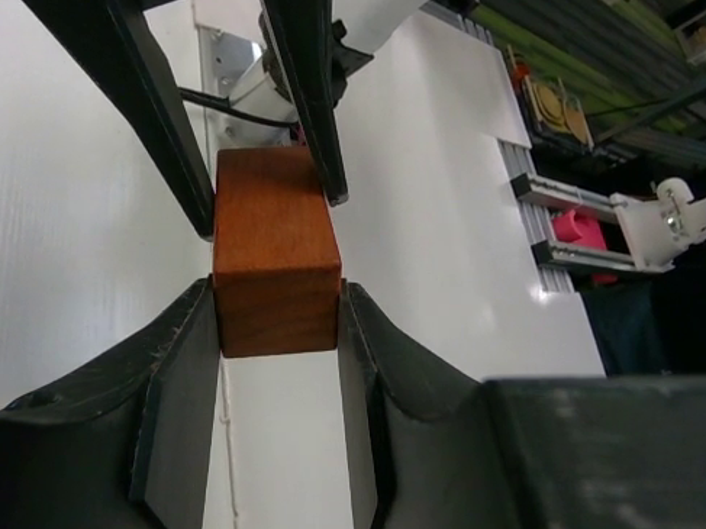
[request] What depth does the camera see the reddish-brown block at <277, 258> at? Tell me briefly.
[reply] Depth: 133 mm.
